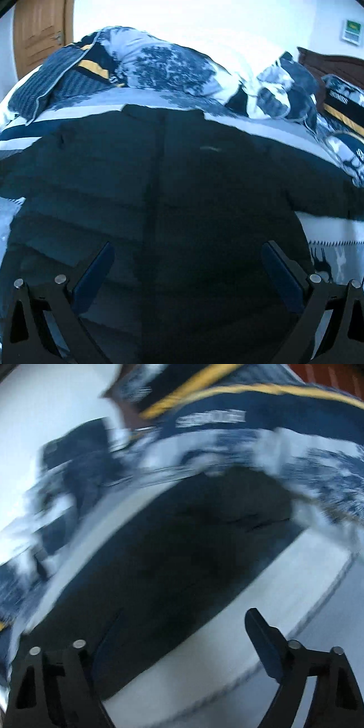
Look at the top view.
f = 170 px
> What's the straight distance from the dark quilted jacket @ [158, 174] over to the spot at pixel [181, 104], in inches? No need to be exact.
14 inches
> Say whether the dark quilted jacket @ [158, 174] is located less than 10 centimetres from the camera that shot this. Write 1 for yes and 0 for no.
0
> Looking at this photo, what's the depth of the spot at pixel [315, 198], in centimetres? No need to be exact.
32 centimetres
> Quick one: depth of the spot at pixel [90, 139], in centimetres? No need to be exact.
32 centimetres
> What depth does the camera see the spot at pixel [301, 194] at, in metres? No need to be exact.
0.31 metres
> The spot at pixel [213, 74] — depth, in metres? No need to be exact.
0.54 metres
